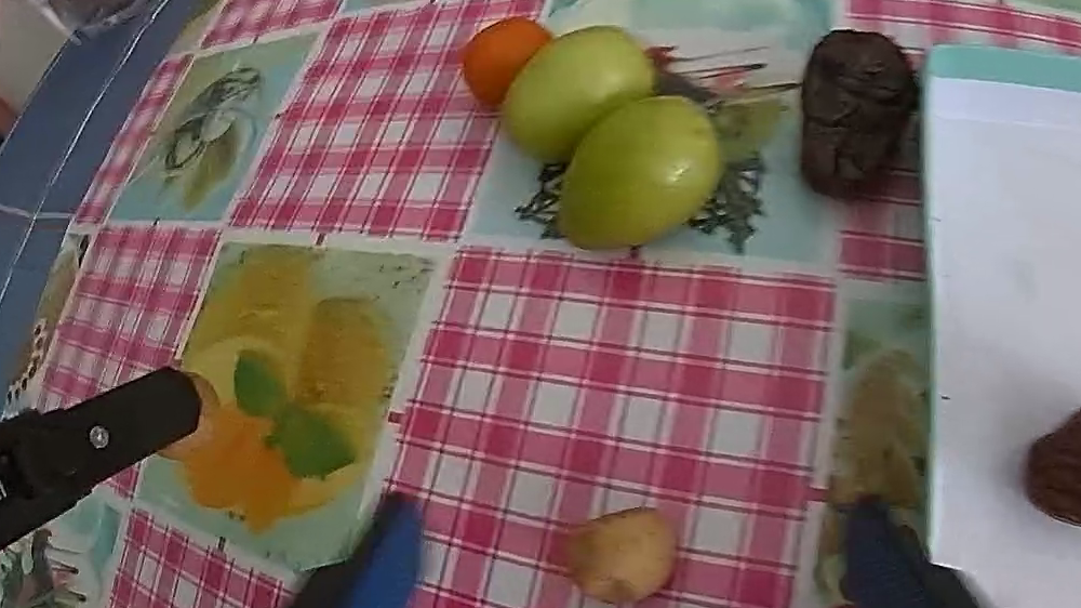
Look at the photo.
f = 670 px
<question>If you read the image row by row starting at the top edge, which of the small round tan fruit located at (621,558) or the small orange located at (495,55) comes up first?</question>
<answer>The small orange.</answer>
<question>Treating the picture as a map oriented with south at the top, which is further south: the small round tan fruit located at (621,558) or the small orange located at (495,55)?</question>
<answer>The small orange.</answer>
